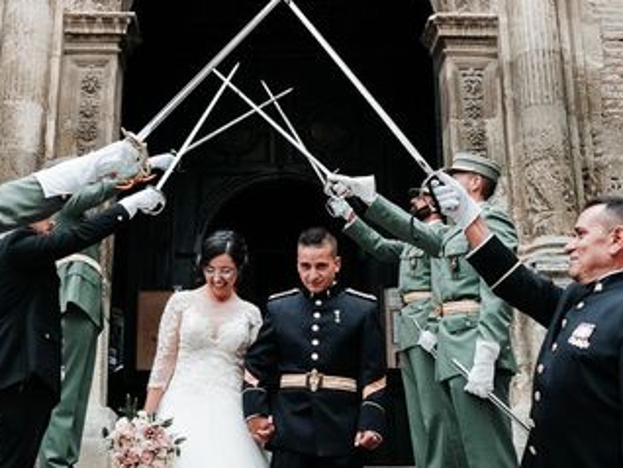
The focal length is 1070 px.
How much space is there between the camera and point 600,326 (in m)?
3.43

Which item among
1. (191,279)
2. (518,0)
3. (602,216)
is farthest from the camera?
(191,279)

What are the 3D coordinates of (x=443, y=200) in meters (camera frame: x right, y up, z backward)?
(0.47, 0.12, -3.85)

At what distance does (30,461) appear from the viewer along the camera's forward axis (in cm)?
498

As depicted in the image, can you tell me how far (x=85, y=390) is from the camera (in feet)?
22.2

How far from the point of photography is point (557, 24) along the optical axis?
399 inches

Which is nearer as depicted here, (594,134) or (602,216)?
(602,216)

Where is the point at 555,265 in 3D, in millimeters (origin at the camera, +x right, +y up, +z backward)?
(1996, -257, -8931)

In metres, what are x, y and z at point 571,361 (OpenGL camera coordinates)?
(0.82, -0.41, -3.47)

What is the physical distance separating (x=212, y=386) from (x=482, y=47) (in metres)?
5.98

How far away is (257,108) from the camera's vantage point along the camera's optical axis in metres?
6.79

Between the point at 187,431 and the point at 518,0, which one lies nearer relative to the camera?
the point at 187,431

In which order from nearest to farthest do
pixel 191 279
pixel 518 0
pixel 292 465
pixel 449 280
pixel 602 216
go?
pixel 602 216 < pixel 292 465 < pixel 449 280 < pixel 518 0 < pixel 191 279

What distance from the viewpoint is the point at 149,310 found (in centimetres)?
1246

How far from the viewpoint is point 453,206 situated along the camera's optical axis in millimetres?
3839

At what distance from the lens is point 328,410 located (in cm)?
474

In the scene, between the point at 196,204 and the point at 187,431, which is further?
the point at 196,204

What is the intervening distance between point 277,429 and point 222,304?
80 cm

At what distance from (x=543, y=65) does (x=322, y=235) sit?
5.50 m

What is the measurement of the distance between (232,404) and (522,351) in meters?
4.48

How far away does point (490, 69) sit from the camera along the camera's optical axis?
10093mm

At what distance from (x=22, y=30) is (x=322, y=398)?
6.21 m

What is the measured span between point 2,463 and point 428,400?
2.91 m
